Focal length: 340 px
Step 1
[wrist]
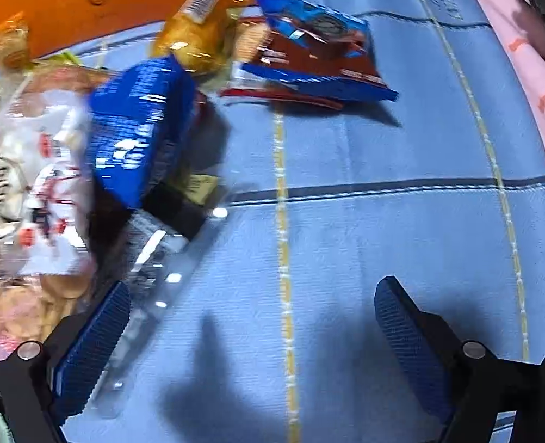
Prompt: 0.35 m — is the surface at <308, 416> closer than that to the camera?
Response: Yes

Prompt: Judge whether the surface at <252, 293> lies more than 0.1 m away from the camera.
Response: Yes

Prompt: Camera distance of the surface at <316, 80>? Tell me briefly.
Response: Somewhere near 0.182 m.

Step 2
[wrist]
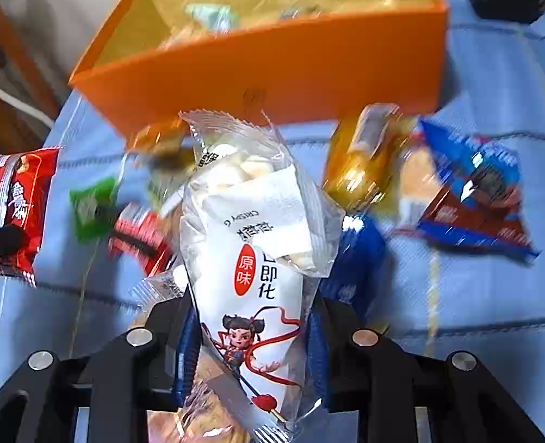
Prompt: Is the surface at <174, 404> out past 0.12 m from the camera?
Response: No

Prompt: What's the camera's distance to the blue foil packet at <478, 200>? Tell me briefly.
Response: Close to 0.187 m.

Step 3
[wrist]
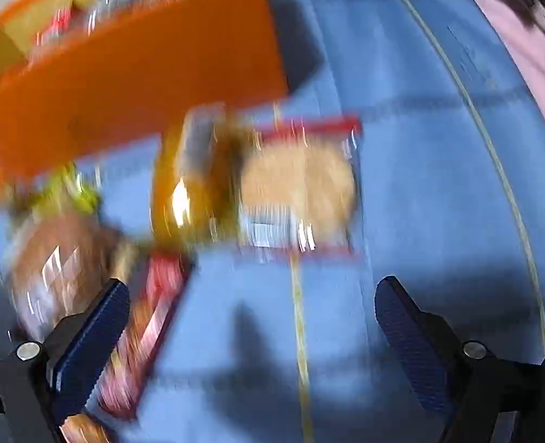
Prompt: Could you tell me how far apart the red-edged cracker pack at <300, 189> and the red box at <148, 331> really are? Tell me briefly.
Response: Around 0.128 m.

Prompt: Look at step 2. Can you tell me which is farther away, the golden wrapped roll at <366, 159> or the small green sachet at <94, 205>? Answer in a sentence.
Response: The small green sachet is further away.

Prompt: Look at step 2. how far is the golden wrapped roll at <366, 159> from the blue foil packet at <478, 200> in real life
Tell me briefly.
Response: Close to 0.085 m.

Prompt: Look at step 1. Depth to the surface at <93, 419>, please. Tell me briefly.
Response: Roughly 0.162 m.

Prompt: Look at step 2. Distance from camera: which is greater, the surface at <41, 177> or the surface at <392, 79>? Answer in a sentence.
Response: My answer is the surface at <392, 79>.

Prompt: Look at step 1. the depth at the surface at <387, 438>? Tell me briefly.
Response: 0.155 m or so.

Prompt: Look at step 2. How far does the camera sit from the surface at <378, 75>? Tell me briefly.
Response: Looks like 0.239 m.

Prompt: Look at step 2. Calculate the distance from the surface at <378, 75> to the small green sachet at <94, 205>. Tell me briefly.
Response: approx 0.297 m

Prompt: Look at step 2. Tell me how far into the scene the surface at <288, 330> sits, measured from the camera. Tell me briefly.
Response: 0.094 m.

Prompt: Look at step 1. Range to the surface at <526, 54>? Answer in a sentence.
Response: It's roughly 0.234 m from the lens.

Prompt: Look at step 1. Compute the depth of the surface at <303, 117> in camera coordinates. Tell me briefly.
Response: Approximately 0.217 m.

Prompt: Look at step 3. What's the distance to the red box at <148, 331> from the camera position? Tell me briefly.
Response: Around 0.190 m.

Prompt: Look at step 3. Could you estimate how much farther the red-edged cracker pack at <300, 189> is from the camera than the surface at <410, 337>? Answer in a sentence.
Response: It's 0.115 m farther away.

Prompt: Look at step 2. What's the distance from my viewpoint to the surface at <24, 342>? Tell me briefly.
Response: Estimated at 0.294 m.

